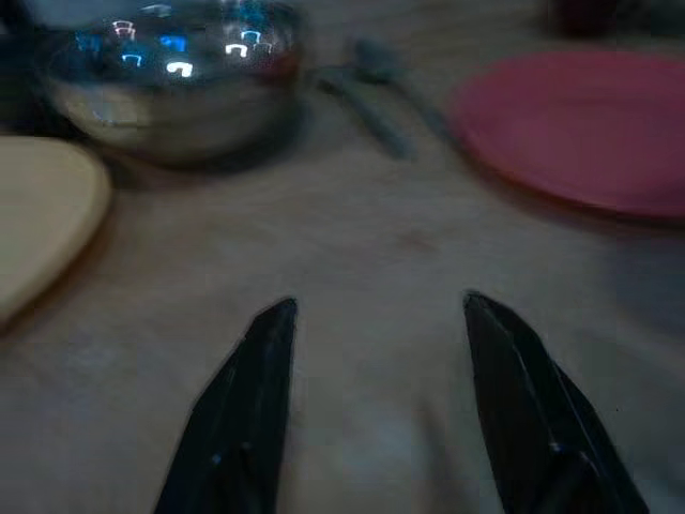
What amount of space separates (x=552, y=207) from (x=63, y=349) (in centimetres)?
25.1

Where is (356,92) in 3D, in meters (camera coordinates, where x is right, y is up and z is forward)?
(0.009, 0.129, 0.346)

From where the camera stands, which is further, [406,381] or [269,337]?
[406,381]

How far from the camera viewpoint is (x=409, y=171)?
0.879 feet

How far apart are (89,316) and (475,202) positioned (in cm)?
20.7

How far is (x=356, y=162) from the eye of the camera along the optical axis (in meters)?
0.281

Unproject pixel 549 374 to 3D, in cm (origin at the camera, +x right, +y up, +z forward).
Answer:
(3.5, -2.1, 7.6)

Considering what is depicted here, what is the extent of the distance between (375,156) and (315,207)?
6.0 cm

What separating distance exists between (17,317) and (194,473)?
202mm

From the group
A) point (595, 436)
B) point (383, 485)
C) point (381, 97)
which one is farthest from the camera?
point (381, 97)

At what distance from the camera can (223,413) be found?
70mm

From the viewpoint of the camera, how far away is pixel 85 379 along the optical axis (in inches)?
7.31

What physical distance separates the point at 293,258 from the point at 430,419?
0.347ft

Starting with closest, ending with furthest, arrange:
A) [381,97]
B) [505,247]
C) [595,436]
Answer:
1. [595,436]
2. [505,247]
3. [381,97]

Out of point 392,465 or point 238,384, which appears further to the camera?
point 392,465

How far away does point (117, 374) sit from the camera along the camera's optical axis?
186 millimetres

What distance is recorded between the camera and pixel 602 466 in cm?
6.2

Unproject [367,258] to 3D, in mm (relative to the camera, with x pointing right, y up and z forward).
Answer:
(11, -1, 222)

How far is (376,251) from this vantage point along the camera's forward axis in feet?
0.739

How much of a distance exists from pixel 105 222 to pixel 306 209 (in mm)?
122

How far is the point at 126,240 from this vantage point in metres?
0.248

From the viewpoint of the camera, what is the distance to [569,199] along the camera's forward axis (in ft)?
0.757

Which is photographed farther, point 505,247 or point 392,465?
point 505,247
